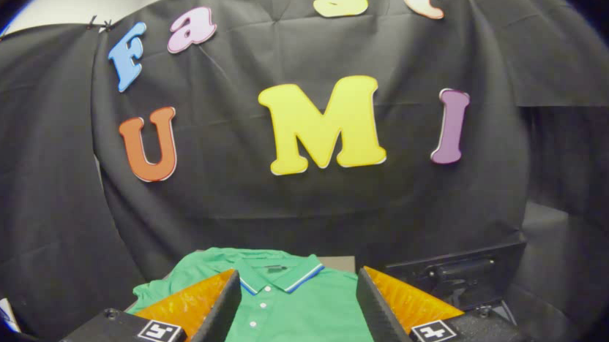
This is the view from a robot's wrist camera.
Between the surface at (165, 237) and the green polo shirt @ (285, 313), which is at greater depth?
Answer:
The farther one is the surface at (165, 237).
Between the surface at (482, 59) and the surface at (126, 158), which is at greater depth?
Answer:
The farther one is the surface at (126, 158).
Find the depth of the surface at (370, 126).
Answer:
Approximately 69.6 cm.
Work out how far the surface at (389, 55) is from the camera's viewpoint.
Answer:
The camera is 64.1 cm from the surface at (389, 55).
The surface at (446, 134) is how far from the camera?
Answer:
That's 68.6 cm.
